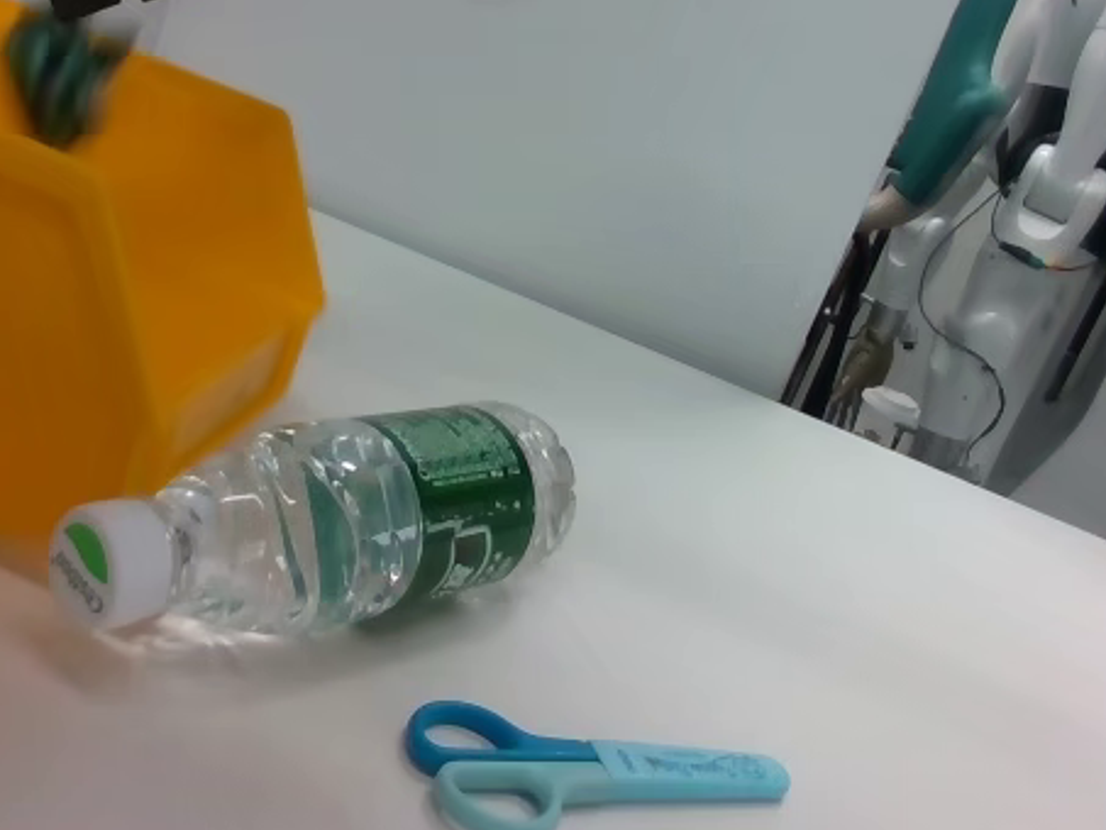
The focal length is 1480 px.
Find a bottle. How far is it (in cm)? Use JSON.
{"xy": [333, 523], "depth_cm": 41.7}
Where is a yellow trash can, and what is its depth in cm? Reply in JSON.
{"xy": [186, 301], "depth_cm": 52.3}
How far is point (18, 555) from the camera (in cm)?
43.0
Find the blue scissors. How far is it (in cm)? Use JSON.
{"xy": [587, 787], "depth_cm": 40.7}
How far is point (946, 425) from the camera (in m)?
1.800
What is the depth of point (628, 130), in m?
0.800
